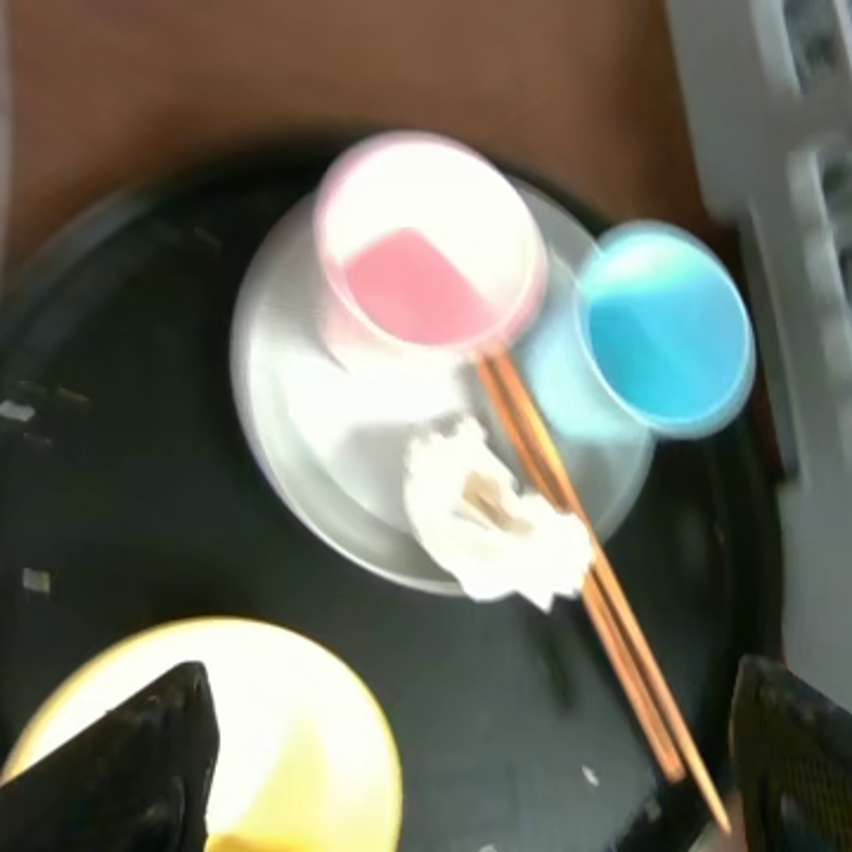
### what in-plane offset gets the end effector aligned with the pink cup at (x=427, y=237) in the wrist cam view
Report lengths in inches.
0.7 inches to the left, 0.4 inches up.

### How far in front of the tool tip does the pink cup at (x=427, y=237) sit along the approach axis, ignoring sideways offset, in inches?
Roughly 8.4 inches.

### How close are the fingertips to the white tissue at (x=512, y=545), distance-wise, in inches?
Roughly 8.0 inches.

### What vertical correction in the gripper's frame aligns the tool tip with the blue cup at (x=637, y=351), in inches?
1.7 inches down.

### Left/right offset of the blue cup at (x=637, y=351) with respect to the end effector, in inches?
2.7 inches to the right.

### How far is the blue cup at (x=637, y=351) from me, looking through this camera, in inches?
Roughly 13.0 inches.

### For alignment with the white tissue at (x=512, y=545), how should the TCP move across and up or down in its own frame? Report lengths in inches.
0.5 inches to the right, 3.9 inches down.

